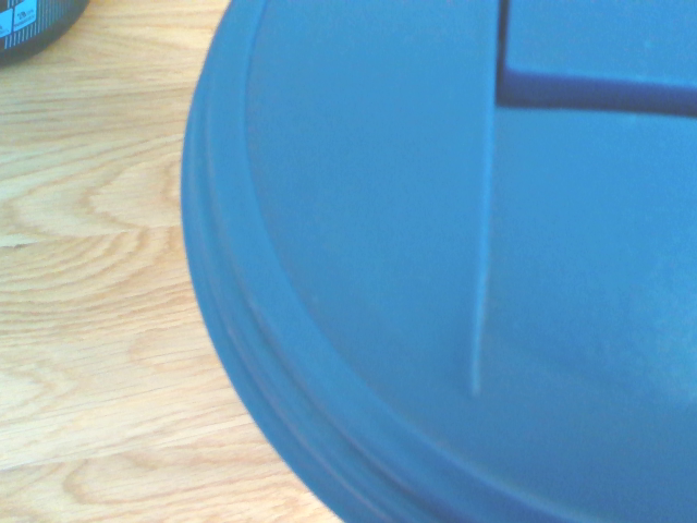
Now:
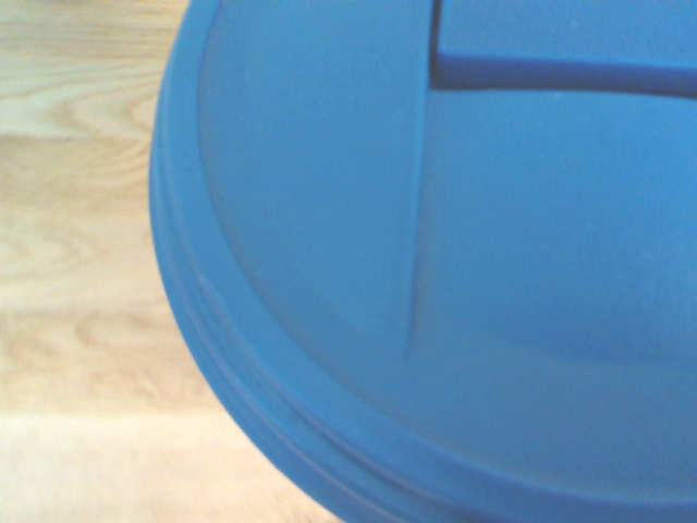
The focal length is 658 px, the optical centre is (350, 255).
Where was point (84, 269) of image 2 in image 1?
[62, 406]
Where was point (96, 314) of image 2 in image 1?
[85, 460]
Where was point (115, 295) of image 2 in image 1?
[105, 433]
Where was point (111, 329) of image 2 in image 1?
[106, 477]
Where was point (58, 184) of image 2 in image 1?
[15, 303]
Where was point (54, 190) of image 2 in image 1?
[12, 311]
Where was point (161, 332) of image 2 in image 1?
[168, 471]
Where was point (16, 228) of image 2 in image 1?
out of view
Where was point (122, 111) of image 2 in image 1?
[81, 202]
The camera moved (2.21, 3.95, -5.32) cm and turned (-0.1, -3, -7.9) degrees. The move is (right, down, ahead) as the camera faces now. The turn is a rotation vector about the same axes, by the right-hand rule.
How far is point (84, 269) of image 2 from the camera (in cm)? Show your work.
Match in image 1: (62, 406)
Lens distortion: small
Corrected for the turn = (62, 406) rotated by (0.1, 3, 7.9) degrees = (85, 364)
Disparity in y = 364 − 269 = 95 px
Pixels from centre = 364 − 255 = 109 px
Depth = (focal length × move down − pixels from centre × move ahead) ÷ disparity = (658 × 3.95 − 109 × (-5.32)) ÷ 95 = (2599.1 − (-579.88)) ÷ 95 = 3178.98 ÷ 95 = 33.5 cm
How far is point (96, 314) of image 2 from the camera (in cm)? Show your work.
Match in image 1: (85, 460)
Lens distortion: small
Corrected for the turn = (85, 460) rotated by (0.1, 3, 7.9) degrees = (99, 419)
Disparity in y = 419 − 314 = 105 px
Pixels from centre = 419 − 255 = 164 px
Depth = (focal length × move down − pixels from centre × move ahead) ÷ disparity = (658 × 3.95 − 164 × (-5.32)) ÷ 105 = (2599.1 − (-872.48)) ÷ 105 = 3471.58 ÷ 105 = 33.1 cm
